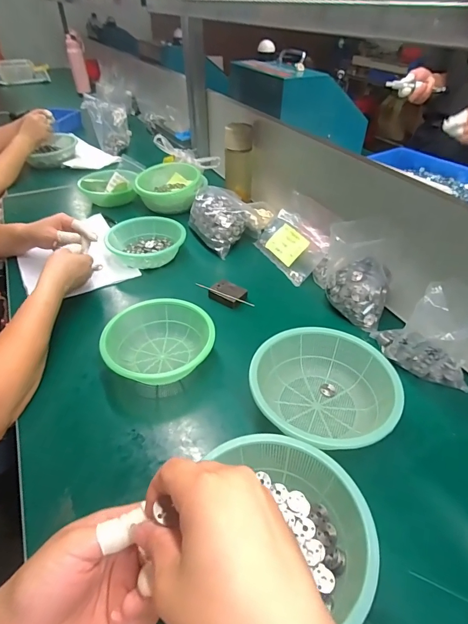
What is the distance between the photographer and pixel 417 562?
0.38 meters

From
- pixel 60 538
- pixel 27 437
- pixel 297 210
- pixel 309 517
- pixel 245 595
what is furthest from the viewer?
pixel 297 210

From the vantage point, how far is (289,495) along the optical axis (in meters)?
0.41

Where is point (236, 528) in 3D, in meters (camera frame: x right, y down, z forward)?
(0.002, 0.115, 0.197)

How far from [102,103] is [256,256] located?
3.103 feet

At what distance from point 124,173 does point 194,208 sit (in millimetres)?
307

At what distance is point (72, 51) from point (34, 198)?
142.1 cm

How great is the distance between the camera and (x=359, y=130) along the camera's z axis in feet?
3.37

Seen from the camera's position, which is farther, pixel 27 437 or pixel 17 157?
pixel 17 157

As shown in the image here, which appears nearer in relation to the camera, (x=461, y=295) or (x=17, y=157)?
(x=461, y=295)

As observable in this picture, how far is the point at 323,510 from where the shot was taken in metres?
0.40

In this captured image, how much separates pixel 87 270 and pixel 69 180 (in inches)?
28.13

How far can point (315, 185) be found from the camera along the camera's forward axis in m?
0.82

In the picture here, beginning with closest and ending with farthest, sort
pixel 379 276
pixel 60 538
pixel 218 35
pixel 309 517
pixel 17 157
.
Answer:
pixel 60 538 → pixel 309 517 → pixel 379 276 → pixel 218 35 → pixel 17 157

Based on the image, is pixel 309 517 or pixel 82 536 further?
pixel 309 517

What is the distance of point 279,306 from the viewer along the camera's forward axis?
0.68 metres

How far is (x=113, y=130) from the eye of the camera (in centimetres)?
136.5

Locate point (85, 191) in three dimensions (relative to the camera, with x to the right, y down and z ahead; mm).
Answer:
(-410, -334, 1024)

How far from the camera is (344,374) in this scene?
54.9cm

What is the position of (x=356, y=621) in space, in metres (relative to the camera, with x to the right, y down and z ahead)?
(0.098, 0.245, 0.294)

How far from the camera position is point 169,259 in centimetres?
79.3

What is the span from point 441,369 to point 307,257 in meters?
0.32

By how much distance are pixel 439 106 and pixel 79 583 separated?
4.918ft
